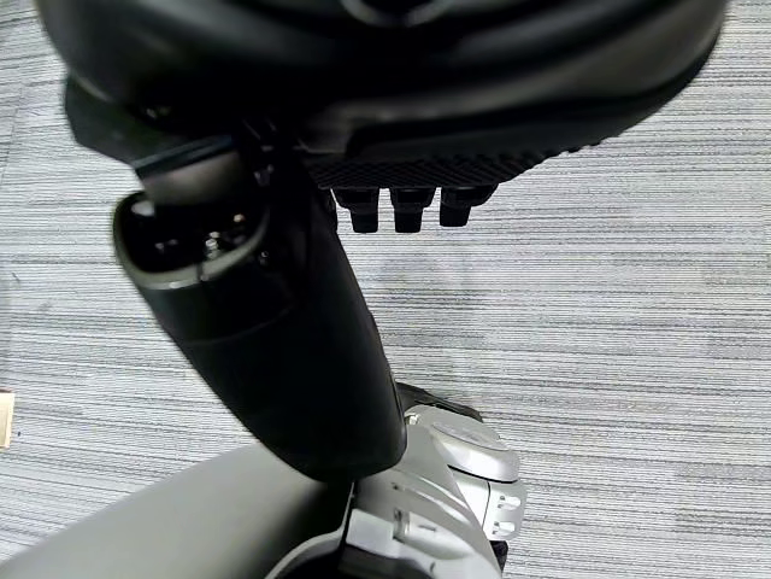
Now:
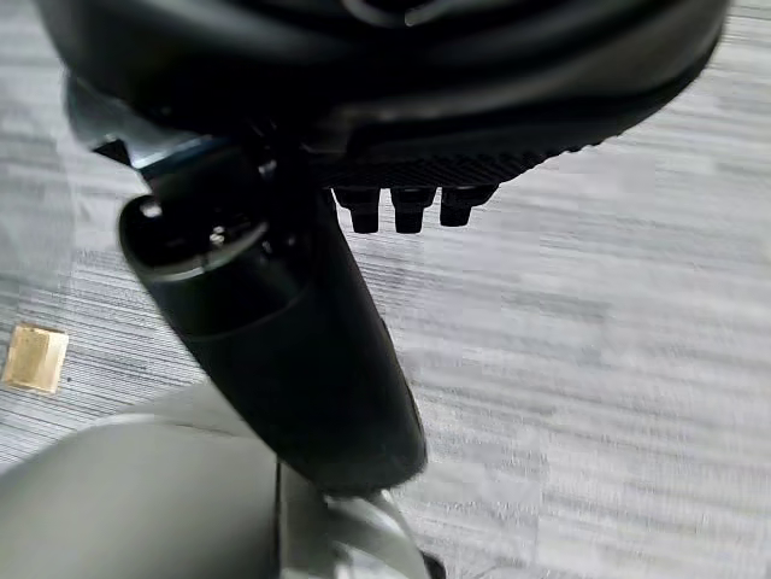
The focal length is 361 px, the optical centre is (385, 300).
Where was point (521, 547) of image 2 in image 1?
hidden
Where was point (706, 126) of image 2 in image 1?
hidden
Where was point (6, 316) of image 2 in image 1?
out of view
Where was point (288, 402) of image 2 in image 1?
on the gripper
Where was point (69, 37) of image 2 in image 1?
on the gripper
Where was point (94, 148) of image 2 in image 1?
on the gripper
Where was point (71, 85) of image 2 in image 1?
on the gripper
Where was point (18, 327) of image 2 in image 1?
out of view
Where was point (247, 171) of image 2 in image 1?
on the gripper
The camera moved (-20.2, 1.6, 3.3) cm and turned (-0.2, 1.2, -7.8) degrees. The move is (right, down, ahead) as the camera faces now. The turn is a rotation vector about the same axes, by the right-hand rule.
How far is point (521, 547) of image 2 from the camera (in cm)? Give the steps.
In image 1: hidden, so can't triangulate
Depth by eye ≈ 56.4 cm
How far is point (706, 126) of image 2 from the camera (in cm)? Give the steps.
In image 1: hidden, so can't triangulate
Depth by eye ≈ 61.4 cm
